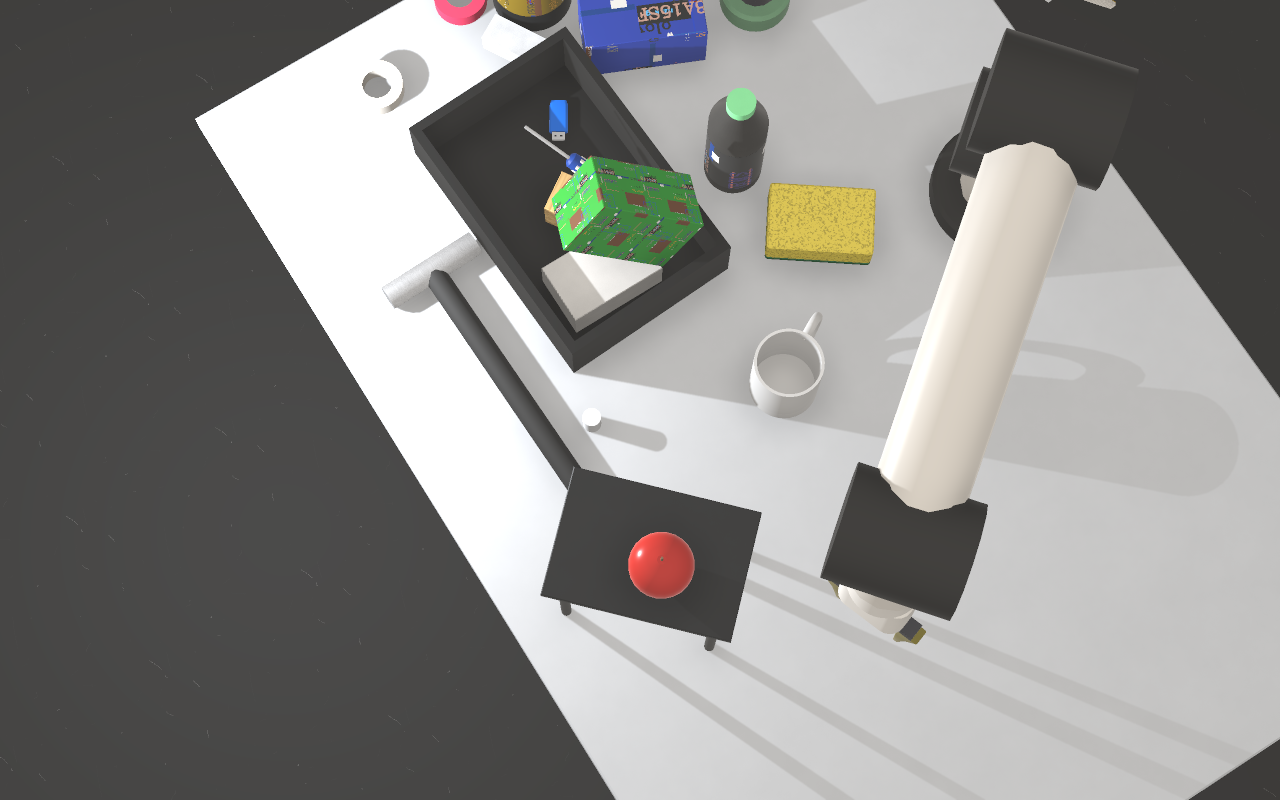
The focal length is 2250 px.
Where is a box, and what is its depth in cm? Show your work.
Pixel: (596, 285)
Opposite edges: (590, 255), (620, 304)
Apparent size = √((620 − 590)² + (304 − 255)²) = 57 px
Real size ≈ 6.1 cm
Distance from the camera = focal length × real size ÷ apparent size = 2250 × 6.1 ÷ 57 = 240.8 cm
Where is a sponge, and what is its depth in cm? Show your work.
Pixel: (820, 223)
Opposite edges: (767, 220), (874, 227)
Apparent size = √((874 − 767)² + (227 − 220)²) = 107 px
Real size ≈ 11.3 cm
Distance from the camera = focal length × real size ÷ apparent size = 2250 × 11.3 ÷ 107 = 237.6 cm
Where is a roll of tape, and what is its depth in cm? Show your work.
Pixel: (373, 72)
Opposite edges: (369, 61), (386, 112)
Apparent size = √((386 − 369)² + (112 − 61)²) = 54 px
Real size ≈ 6.1 cm
Distance from the camera = focal length × real size ÷ apparent size = 2250 × 6.1 ÷ 54 = 254.2 cm
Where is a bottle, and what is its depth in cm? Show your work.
Pixel: (735, 141)
Opposite edges: (707, 136), (765, 144)
Apparent size = √((765 − 707)² + (144 − 136)²) = 59 px
Real size ≈ 6.0 cm
Distance from the camera = focal length × real size ÷ apparent size = 2250 × 6.0 ÷ 59 = 228.8 cm
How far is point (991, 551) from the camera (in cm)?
232.8
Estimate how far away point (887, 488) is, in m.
1.922
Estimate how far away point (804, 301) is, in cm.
239.2
